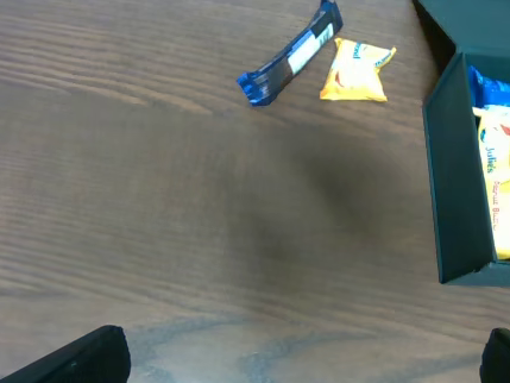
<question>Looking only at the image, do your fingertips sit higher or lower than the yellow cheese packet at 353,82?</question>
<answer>Lower.</answer>
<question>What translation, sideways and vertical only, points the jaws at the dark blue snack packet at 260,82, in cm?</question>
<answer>3.8 cm left and 2.3 cm up.</answer>
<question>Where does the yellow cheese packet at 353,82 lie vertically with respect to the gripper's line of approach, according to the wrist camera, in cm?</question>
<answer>2.2 cm up.</answer>
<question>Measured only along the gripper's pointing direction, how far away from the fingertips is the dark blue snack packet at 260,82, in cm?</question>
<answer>30.0 cm.</answer>
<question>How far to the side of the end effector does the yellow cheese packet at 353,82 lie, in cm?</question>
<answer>4.8 cm right.</answer>
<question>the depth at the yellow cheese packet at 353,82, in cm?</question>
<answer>36.5 cm.</answer>
